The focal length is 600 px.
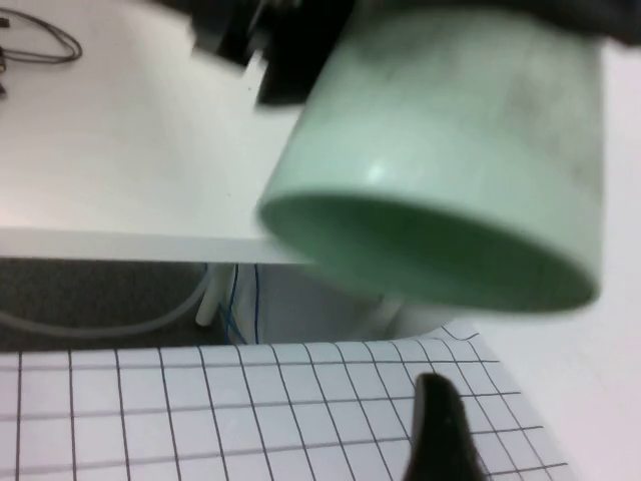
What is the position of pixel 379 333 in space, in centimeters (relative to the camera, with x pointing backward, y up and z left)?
(-85.0, -12.1, -9.3)

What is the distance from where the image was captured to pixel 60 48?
2.358ft

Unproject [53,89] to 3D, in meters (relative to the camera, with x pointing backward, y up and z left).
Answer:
(-0.651, 0.169, 0.276)

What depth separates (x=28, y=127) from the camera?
585mm

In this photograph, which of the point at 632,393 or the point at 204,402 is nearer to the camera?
the point at 204,402

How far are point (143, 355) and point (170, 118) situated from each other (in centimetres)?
27.8

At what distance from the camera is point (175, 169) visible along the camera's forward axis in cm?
61.8

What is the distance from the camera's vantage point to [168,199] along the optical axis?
1.896 ft

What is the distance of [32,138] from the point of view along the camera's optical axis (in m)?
0.575

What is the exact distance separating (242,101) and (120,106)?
17.1cm

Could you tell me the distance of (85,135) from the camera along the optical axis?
608mm

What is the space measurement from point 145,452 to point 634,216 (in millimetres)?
508

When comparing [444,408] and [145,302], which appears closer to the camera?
[444,408]

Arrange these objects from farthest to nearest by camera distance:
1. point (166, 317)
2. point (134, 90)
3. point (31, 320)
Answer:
point (166, 317)
point (31, 320)
point (134, 90)

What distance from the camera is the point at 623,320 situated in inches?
24.35

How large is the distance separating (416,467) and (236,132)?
0.672m

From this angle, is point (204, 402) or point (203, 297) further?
point (203, 297)

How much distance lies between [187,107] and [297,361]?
330 mm

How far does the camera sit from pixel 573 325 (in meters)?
0.670

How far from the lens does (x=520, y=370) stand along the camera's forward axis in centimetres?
73.1

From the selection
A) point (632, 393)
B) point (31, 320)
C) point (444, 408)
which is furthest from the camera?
point (31, 320)

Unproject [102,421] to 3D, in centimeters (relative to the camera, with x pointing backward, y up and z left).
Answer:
(-50.1, -14.3, 17.2)

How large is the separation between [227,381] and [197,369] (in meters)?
0.031
